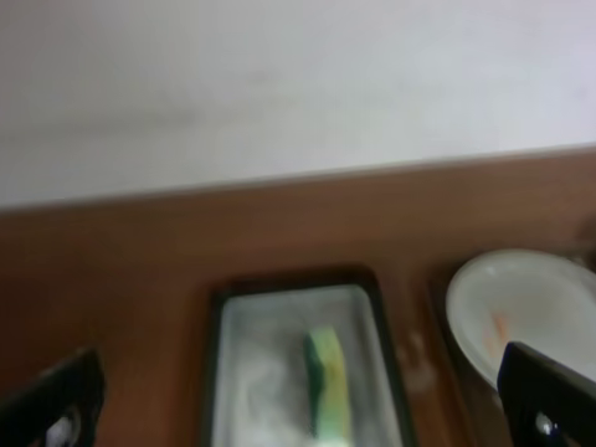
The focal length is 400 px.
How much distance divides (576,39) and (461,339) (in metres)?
0.42

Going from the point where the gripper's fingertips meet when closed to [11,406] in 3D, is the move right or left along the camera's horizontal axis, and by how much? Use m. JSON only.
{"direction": "left", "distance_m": 0.048}

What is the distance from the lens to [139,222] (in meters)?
0.60

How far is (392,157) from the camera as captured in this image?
0.63 m

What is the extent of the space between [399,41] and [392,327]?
13.84 inches

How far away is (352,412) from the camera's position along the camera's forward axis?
1.238 ft

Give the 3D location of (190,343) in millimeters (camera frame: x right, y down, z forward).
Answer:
(-120, 134, 452)

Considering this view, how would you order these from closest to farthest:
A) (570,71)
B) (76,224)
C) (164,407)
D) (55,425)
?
1. (55,425)
2. (164,407)
3. (570,71)
4. (76,224)

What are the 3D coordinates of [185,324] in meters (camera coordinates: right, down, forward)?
(-0.131, 0.118, 0.471)

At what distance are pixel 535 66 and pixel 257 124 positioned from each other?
0.39 m

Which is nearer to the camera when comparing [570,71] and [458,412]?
[458,412]

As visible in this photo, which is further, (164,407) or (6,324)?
(6,324)

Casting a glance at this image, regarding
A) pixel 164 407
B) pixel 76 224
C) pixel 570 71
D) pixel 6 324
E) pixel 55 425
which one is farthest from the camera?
pixel 76 224

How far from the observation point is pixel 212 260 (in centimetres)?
53.8

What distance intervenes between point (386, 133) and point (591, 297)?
332 mm

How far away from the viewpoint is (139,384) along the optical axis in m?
0.42

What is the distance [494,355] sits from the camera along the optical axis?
1.323 feet

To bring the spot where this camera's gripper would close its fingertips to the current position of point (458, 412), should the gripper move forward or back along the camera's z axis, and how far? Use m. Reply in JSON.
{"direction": "forward", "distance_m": 0.277}

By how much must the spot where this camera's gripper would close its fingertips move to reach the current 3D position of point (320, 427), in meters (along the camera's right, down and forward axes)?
(0.019, 0.137, 0.240)

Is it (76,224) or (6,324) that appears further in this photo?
(76,224)

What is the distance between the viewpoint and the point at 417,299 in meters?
0.46

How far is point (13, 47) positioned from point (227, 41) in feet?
0.86

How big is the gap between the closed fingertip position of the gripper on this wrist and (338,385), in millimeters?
279

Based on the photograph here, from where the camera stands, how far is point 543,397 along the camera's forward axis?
0.08m

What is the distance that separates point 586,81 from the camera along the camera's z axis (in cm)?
55.7

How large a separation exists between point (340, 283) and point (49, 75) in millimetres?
454

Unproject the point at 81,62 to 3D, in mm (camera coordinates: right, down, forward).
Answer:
(-272, -202, 507)
